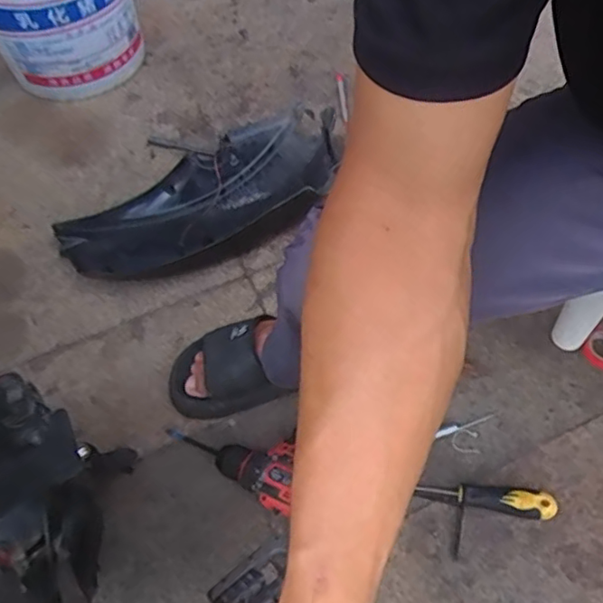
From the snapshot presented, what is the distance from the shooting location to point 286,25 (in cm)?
119.7

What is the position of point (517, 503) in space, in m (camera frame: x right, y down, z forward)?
(0.246, 0.228, 0.670)

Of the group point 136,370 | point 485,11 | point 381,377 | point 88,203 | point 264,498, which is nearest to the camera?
point 485,11

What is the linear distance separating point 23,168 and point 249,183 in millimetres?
377

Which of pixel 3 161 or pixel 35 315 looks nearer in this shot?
pixel 35 315

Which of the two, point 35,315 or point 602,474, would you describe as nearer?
point 602,474

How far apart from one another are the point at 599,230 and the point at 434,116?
216 mm

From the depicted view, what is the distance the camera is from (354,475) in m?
0.28

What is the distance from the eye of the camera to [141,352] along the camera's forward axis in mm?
831

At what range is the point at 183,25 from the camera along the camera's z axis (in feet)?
3.97

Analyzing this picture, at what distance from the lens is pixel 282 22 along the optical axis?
120.6 centimetres

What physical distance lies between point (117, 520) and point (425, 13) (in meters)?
0.66

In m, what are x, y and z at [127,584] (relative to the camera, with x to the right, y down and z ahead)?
(-0.189, 0.309, 0.680)

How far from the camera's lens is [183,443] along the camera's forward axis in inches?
29.78

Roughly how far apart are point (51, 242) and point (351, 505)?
0.78m

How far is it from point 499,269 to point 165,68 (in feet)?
3.13

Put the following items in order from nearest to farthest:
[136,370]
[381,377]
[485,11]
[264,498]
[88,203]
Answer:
[485,11], [381,377], [264,498], [136,370], [88,203]

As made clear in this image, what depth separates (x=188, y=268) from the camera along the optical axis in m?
0.86

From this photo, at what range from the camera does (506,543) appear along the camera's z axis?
26.69 inches

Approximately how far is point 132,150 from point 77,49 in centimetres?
19.8

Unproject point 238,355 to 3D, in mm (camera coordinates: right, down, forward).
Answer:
(-78, 66, 747)

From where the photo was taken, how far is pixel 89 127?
3.462 feet

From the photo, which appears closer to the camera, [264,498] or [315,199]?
[264,498]
